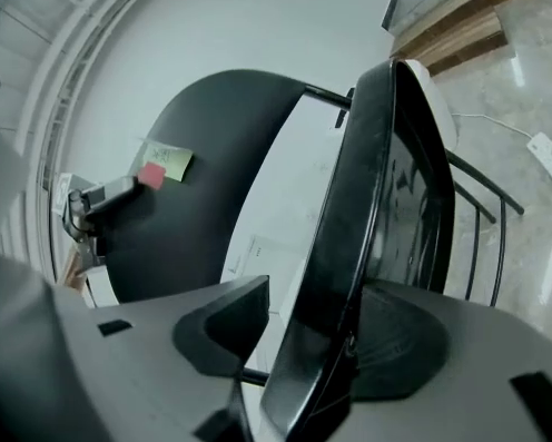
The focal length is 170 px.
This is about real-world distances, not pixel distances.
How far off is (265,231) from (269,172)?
415 mm

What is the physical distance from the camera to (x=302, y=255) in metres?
0.930

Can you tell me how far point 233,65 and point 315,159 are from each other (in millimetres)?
931

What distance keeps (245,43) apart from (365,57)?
40.64 inches

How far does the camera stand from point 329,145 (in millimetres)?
1094

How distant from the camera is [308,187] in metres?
1.161

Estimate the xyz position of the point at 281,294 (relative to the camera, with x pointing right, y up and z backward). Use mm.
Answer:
(20, -412, -931)

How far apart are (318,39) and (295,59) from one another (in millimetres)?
324

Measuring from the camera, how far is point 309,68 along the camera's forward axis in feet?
3.078

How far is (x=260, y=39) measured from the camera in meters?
0.854

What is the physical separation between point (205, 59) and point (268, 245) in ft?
4.491

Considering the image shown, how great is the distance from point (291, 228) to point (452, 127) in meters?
1.147

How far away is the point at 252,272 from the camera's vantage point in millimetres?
894

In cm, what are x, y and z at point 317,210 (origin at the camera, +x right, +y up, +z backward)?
(30.4, 7.0, -120.6)

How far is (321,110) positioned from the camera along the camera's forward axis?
3.366 feet

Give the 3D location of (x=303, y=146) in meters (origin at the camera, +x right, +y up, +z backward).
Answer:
(0.181, 0.519, -1.087)

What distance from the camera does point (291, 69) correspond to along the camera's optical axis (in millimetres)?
937

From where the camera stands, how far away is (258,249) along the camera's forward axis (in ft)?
2.878
